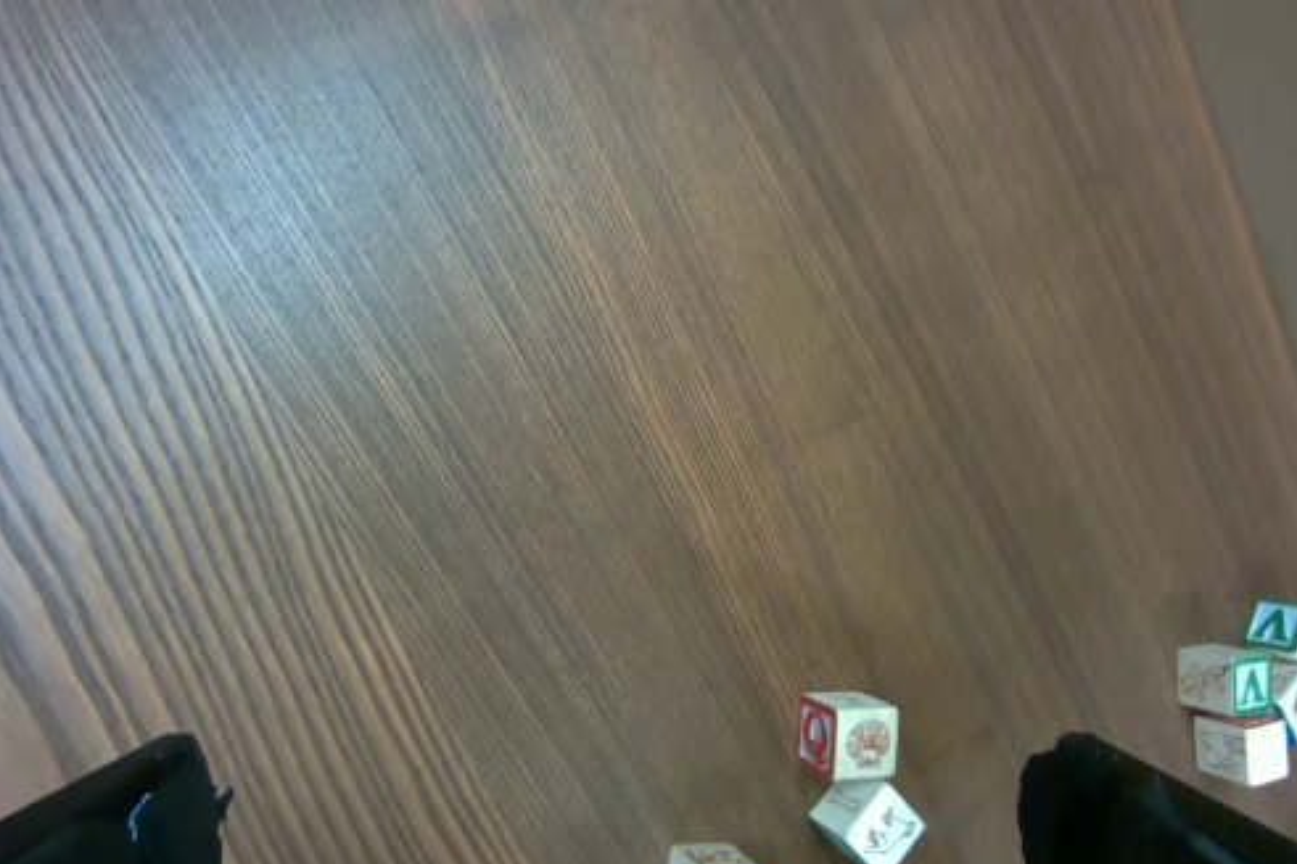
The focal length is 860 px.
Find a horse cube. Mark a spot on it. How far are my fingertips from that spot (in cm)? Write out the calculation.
Where the fingertips would meet: at (623, 781), depth ~ 9.5 cm
Horse cube: at (862, 815), depth ~ 35.3 cm
Forward = object depth - fingertip depth = 35.3 - 9.5 = 25.8 cm
Right of the fingertips ~ 9.6 cm
Down from the fingertips ~ 10.6 cm
Distance = sqrt(forward**2 + right**2 + down**2) = sqrt(25.8**2 + 9.6**2 + 10.6**2) = 29.5 cm
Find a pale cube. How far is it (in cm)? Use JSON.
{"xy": [1240, 743], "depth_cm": 43.8}
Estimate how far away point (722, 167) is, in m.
0.366
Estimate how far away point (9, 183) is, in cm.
27.7
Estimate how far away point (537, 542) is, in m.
0.336
